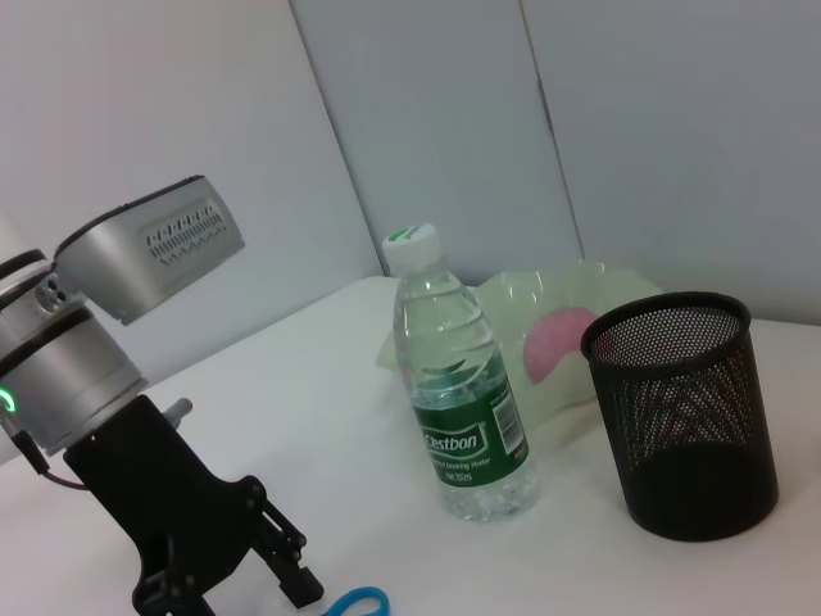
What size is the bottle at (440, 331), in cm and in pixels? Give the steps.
Physical size ≈ 18.0 cm
Opposite edges: (406, 228), (501, 517)
Size in pixels = √((501 − 406)² + (517 − 228)²) = 304 px
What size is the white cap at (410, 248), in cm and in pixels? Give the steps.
Physical size ≈ 3.2 cm
Opposite edges: (385, 258), (439, 239)
Size in pixels = √((439 − 385)² + (258 − 239)²) = 57 px
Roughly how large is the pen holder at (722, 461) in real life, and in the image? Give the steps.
Physical size ≈ 13.0 cm
Opposite edges: (659, 295), (700, 541)
Size in pixels = √((700 − 659)² + (541 − 295)²) = 249 px
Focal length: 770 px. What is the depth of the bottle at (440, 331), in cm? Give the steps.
Depth = focal length × physical size ÷ size in pixels = 770 × 18.0 ÷ 304 = 45.6 cm
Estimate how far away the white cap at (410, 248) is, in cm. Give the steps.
Depth = focal length × physical size ÷ size in pixels = 770 × 3.2 ÷ 57 = 43.2 cm
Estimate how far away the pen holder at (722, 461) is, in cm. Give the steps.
Depth = focal length × physical size ÷ size in pixels = 770 × 13.0 ÷ 249 = 40.2 cm
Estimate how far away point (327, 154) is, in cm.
99.2
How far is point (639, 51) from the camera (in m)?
0.57
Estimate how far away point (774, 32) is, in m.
0.49
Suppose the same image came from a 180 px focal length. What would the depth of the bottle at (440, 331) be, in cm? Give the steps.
Depth = focal length × physical size ÷ size in pixels = 180 × 18.0 ÷ 304 = 10.7 cm
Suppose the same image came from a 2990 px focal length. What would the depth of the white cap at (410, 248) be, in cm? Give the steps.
Depth = focal length × physical size ÷ size in pixels = 2990 × 3.2 ÷ 57 = 167.9 cm
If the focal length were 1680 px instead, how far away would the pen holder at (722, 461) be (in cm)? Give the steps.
Depth = focal length × physical size ÷ size in pixels = 1680 × 13.0 ÷ 249 = 87.7 cm
